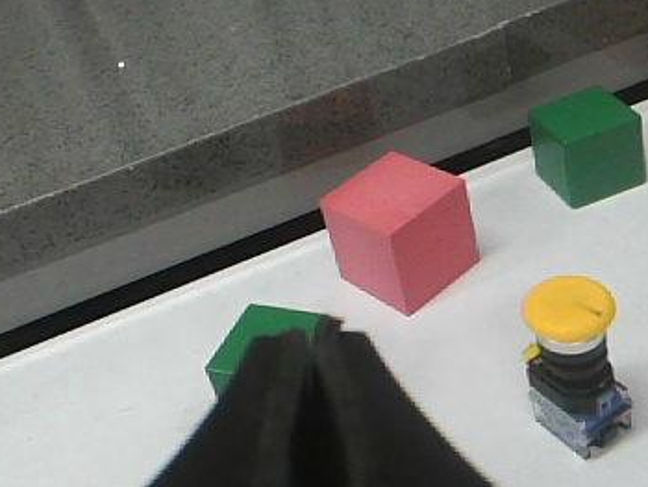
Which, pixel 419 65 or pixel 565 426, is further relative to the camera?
pixel 419 65

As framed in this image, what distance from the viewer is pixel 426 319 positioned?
0.511 m

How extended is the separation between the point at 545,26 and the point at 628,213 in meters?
0.128

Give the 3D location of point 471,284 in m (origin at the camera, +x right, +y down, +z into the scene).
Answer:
(0.084, 0.023, 0.523)

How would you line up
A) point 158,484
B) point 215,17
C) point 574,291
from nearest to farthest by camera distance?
point 158,484 → point 574,291 → point 215,17

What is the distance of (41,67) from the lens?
70.2 cm

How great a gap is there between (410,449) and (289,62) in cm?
52.4

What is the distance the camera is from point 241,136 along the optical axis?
0.545m

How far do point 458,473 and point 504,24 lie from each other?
0.509m

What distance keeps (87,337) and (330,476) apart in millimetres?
501

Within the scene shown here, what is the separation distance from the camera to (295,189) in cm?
57.9

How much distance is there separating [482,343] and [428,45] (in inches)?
7.54

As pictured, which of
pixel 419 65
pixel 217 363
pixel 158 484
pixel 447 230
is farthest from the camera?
pixel 419 65

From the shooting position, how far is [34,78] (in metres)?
0.687

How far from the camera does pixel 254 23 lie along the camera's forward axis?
66.7 centimetres

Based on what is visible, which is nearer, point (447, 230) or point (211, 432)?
point (211, 432)

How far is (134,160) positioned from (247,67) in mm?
114

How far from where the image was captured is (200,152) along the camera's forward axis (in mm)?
543

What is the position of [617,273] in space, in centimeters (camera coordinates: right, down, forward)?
(16.0, 1.6, 50.1)

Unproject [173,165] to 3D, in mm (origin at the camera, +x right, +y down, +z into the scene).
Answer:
(-91, -47, 543)

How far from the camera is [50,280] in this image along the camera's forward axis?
1.855 feet

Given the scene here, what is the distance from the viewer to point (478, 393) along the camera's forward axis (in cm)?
46.2

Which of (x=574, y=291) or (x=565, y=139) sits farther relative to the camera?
(x=565, y=139)
